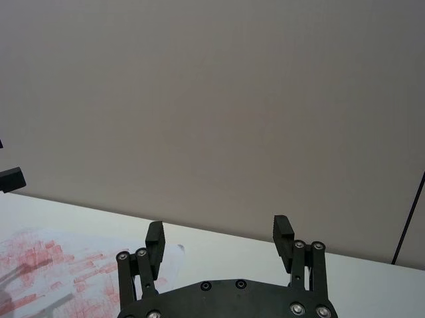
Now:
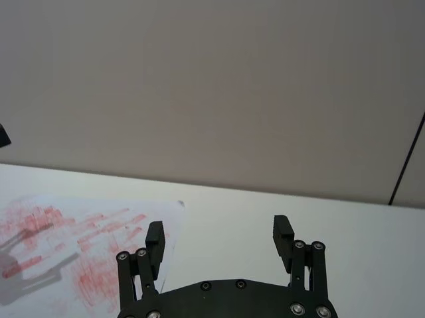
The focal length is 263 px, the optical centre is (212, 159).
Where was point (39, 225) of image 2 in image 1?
[38, 260]
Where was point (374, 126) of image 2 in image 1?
[374, 186]
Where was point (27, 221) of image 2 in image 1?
[27, 255]
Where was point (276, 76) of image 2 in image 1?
[280, 132]
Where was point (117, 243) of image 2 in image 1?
[114, 286]
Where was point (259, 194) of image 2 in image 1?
[259, 243]
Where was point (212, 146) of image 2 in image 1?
[216, 192]
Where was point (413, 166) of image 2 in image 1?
[414, 227]
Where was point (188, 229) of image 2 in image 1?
[185, 276]
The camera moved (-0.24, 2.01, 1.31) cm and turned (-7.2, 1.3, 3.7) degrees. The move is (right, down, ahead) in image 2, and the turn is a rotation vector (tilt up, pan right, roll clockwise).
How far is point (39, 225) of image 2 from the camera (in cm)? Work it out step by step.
Same point in image 1: (38, 260)
Lens distortion: small
With the camera's turn undone = (38, 260) rotated by (7.2, -1.3, -3.7) degrees = (42, 236)
Disparity in y = 236 - 225 = 11 px
Pixels from centre = 236 - 159 = 77 px
Depth = (focal length × move down - pixels from centre × move ahead) / disparity = (263 × 2.01 - 77 × 1.31) / 11 = (528.63 - 100.87) / 11 = 427.76 / 11 = 38.9 cm
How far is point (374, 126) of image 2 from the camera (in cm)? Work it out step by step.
Same point in image 1: (374, 186)
Lens distortion: small
With the camera's turn undone = (374, 186) rotated by (7.2, -1.3, -3.7) degrees = (366, 143)
Disparity in y = 143 - 126 = 17 px
Pixels from centre = 143 - 159 = -16 px
Depth = (focal length × move down - pixels from centre × move ahead) / disparity = (263 × 2.01 - (-16) × 1.31) / 17 = (528.63 - (-20.96)) / 17 = 549.59 / 17 = 32.3 cm
